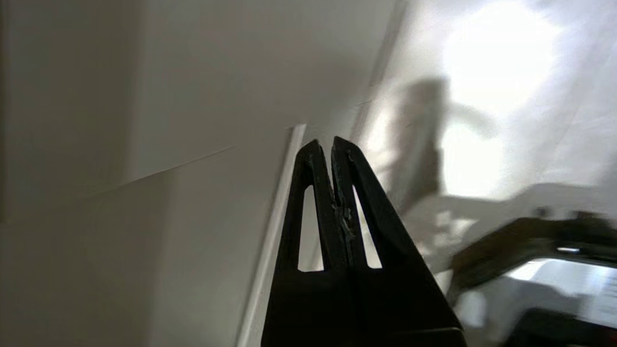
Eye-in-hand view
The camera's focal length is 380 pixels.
Q: The spot at x=267, y=75 — depth? Measure in mm. Number only.
A: 367
Q: What distance separates the spot at x=436, y=94 from the camera? Measure in mm. Number only.
A: 859
Q: Compare the depth of the spot at x=568, y=72 and the spot at x=201, y=333; which is closer to the camera?
A: spot at x=201, y=333
Q: I wonder if the spot at x=277, y=56 is further away from the camera than the spot at x=585, y=63.
A: no
Q: Looking at this photo, what's the depth of the spot at x=612, y=111? Measure in mm. Number only.
A: 730
